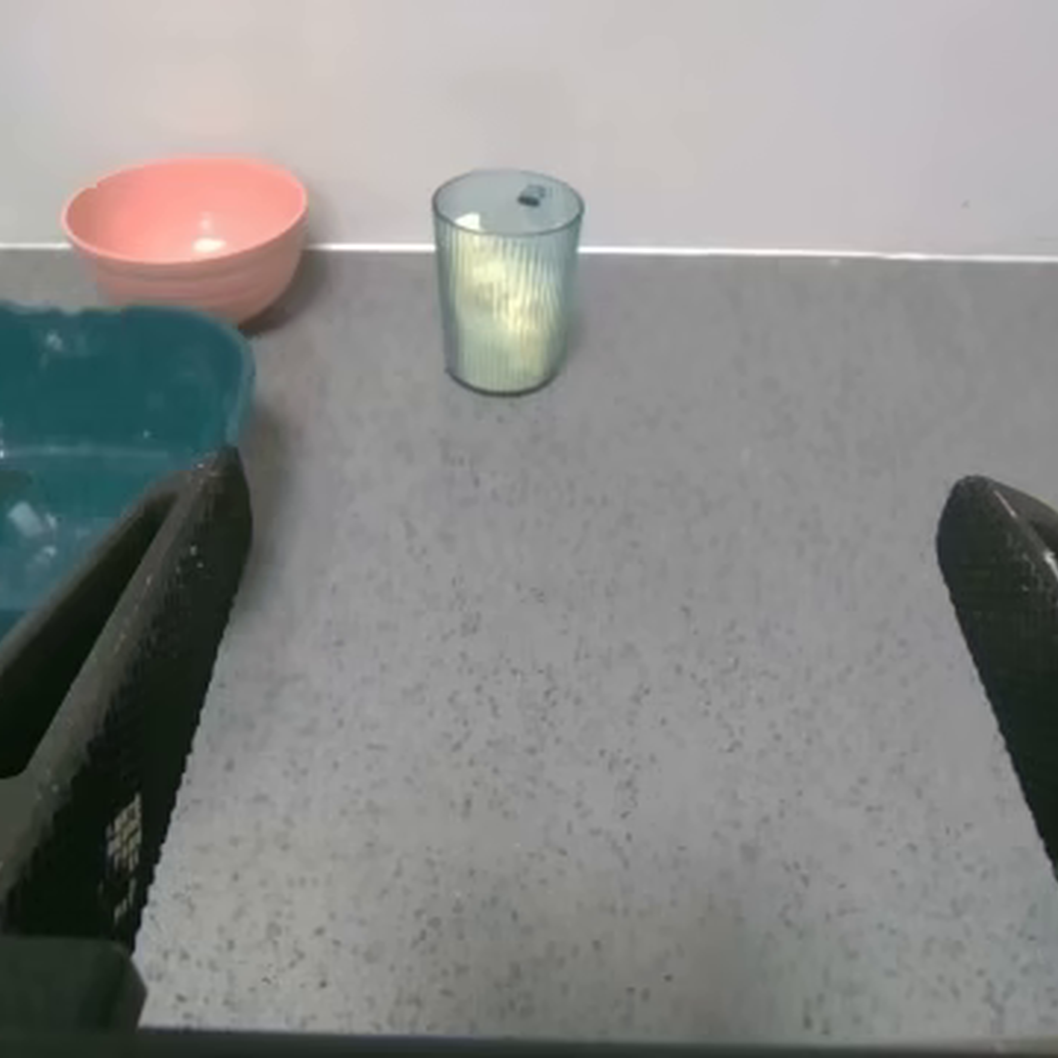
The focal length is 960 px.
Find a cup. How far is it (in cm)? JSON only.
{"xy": [506, 280], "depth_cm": 51.7}
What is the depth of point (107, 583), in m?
0.09
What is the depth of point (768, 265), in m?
0.71
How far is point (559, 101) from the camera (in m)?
0.64
